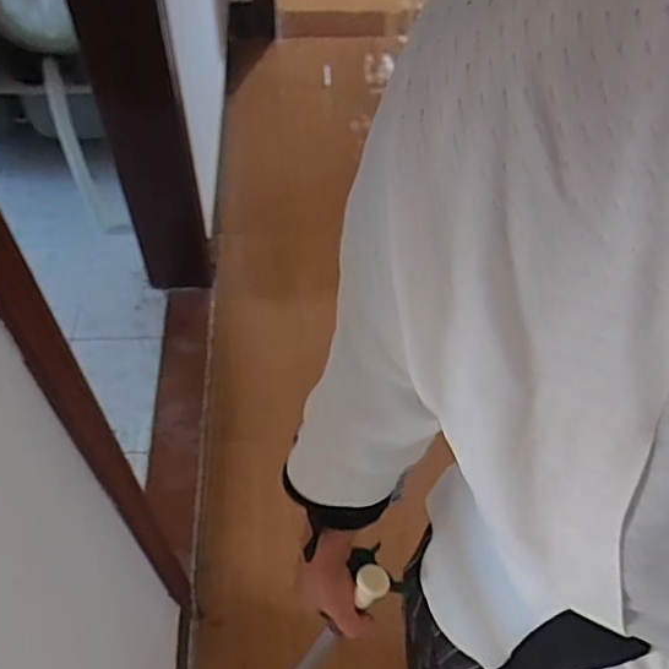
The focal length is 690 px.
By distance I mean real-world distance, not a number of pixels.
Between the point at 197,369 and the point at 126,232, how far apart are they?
1.369 feet

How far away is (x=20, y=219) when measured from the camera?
1.528 m

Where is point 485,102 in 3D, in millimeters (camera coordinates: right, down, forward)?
(43, -67, 209)

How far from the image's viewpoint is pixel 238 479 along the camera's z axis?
134.7 cm

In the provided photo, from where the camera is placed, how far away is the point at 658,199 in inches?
7.78

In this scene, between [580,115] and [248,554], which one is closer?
[580,115]

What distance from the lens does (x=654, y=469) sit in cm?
23.0

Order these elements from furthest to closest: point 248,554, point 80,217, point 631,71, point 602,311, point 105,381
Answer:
point 80,217
point 105,381
point 248,554
point 602,311
point 631,71

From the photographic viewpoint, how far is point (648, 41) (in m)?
0.191

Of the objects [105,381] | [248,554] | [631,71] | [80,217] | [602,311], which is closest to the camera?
[631,71]

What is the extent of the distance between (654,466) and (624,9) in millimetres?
137

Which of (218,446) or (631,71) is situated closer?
(631,71)

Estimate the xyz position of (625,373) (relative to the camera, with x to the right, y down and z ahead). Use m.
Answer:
(0.093, 0.013, 0.224)

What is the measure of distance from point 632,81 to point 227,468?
1.258 m

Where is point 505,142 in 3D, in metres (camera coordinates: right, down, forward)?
(0.049, -0.055, 0.209)

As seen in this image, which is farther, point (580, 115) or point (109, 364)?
point (109, 364)

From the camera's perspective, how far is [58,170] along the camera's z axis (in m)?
1.644

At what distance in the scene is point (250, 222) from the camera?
1692mm

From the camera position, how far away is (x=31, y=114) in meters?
1.522

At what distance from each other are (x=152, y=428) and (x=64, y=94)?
2.345 feet

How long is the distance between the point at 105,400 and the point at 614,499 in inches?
49.21

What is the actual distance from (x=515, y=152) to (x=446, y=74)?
0.032 meters

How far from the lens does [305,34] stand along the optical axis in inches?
86.50
